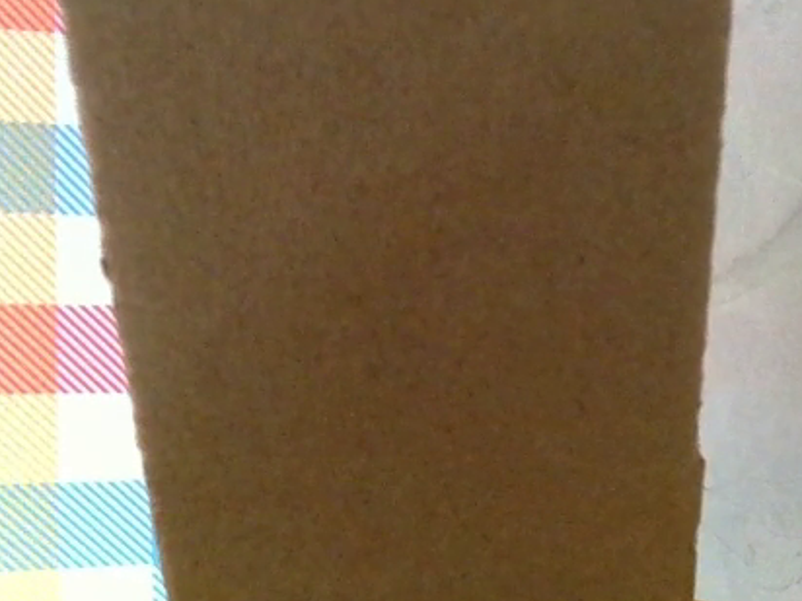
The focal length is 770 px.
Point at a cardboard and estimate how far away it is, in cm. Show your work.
Pixel: (401, 117)
Edge pixels: (125, 342), (701, 342)
Apparent size = 701 - 125 = 576 px
Physical size: about 4.6 cm
Depth = focal length * physical size / apparent size = 770 * 4.6 / 576 = 6.1 cm
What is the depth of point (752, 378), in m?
0.368
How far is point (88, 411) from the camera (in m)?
0.747
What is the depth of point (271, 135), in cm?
5.6
